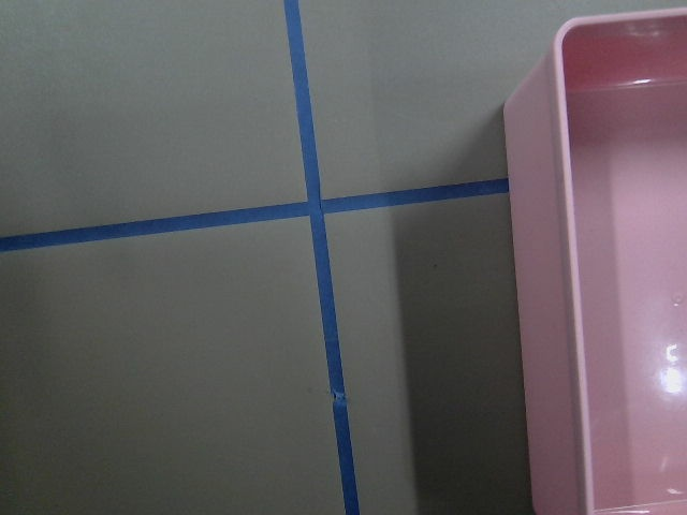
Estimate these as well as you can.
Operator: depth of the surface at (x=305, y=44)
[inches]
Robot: 13.5in
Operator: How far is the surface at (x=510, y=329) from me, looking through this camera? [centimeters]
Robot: 35.5cm
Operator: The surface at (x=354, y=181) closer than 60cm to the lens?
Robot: Yes
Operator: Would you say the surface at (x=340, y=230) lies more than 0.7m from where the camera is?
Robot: No
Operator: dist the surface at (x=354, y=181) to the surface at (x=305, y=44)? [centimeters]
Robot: 9.9cm
